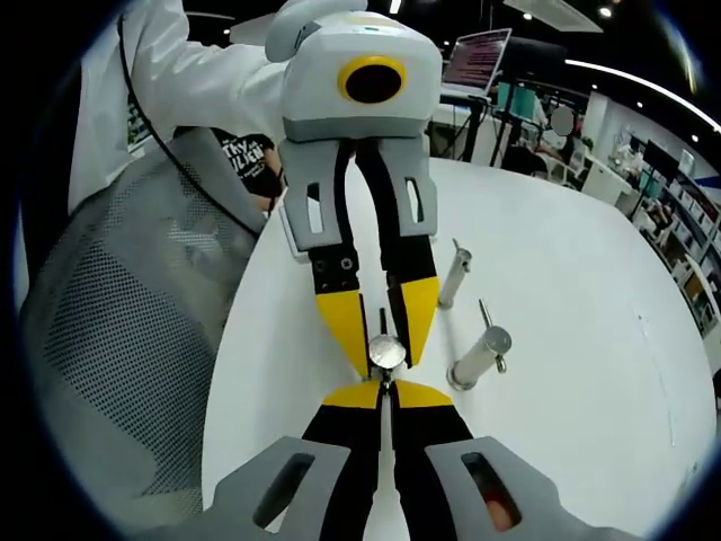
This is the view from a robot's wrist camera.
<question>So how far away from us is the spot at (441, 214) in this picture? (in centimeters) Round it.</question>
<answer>33</answer>
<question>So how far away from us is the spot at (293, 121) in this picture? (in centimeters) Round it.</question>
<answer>9</answer>
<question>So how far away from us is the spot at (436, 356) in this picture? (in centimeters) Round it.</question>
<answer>18</answer>
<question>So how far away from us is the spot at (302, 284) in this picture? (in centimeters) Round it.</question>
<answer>23</answer>
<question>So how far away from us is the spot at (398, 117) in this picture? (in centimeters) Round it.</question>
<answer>10</answer>
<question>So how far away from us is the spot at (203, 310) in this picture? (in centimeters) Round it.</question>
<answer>20</answer>
